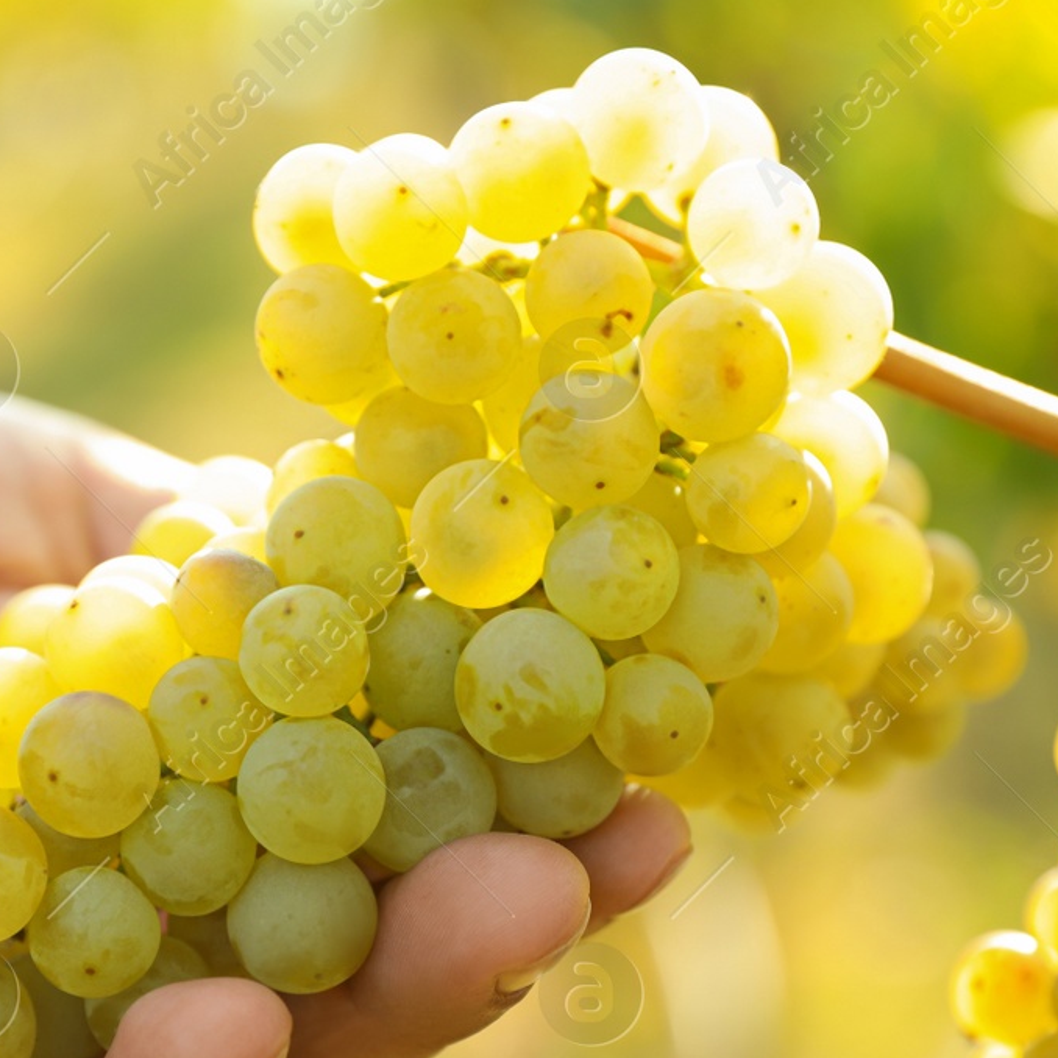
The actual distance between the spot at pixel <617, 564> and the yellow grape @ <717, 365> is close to 0.023 m.
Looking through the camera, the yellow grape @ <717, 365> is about 0.243 m away.
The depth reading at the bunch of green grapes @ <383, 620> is 0.261 m.
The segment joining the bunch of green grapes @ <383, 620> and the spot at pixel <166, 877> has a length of 0.037 m.
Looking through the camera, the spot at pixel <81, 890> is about 0.258 m away.
